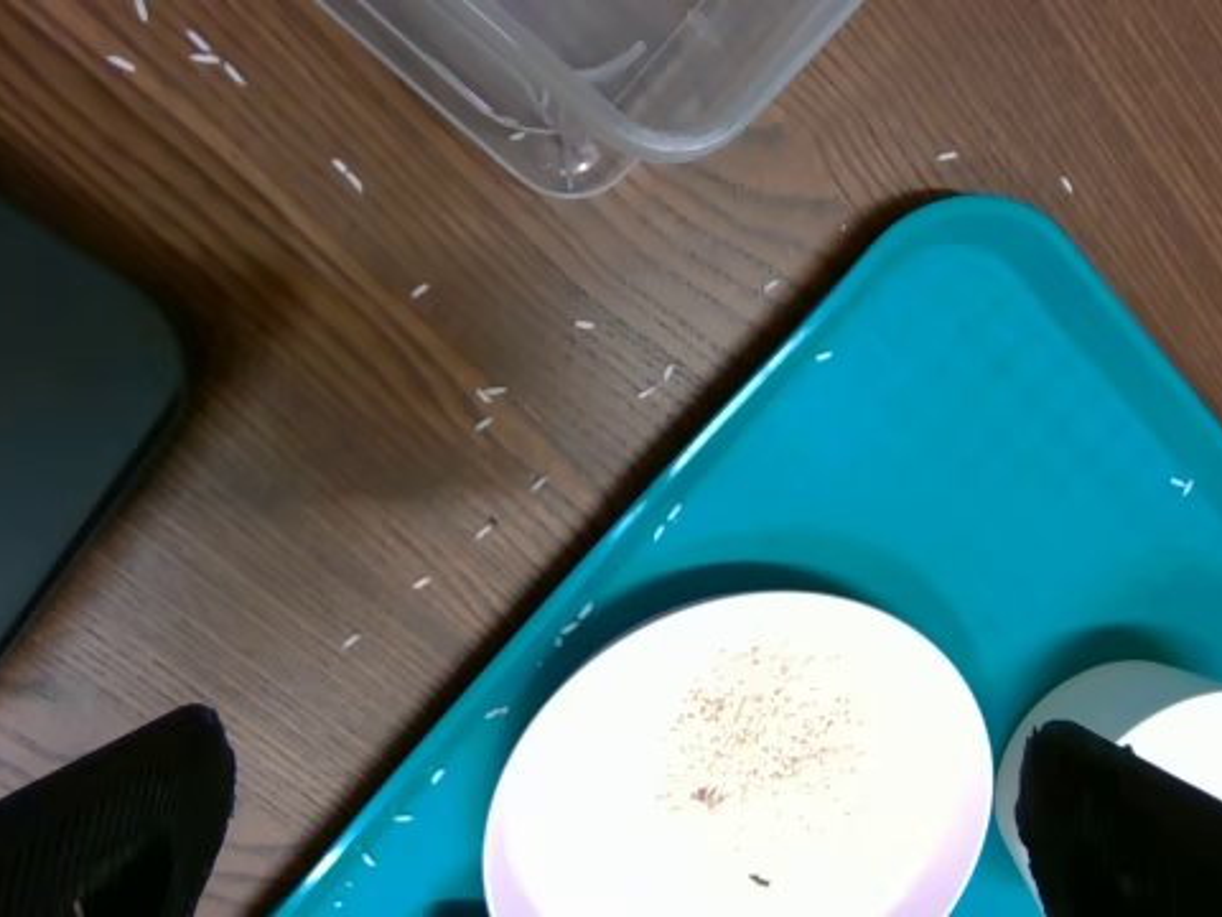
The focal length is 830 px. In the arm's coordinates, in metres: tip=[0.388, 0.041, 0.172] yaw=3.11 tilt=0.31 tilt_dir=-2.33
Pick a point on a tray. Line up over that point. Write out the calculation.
Tray: pixel (968, 467)
Where the gripper would land: (508, 444)
Offset right in the picture ≈ 0.164 m
Offset up in the picture ≈ -0.014 m
Picture right, in the arm's axes = (cos(yaw), sin(yaw)) = (cos(3.11), sin(3.11)) = (-1.000, 0.032)
Picture up, in the arm's axes = (-sin(yaw), cos(yaw)) = (-0.032, -1.000)
Move = offset right * picture right + offset up * picture up = 0.164 * (-1.000, 0.032) + (-0.014) * (-0.032, -1.000) = (-0.164, 0.019) m
New position = tip + move = (0.388, 0.041) + (-0.164, 0.019) = (0.224, 0.060) m
Distance to move = sqrt((-0.164)^2 + 0.019^2) = 0.165 m
Lined up to begin with (within 0.02 m)? 0.165 >= 0.02, so no
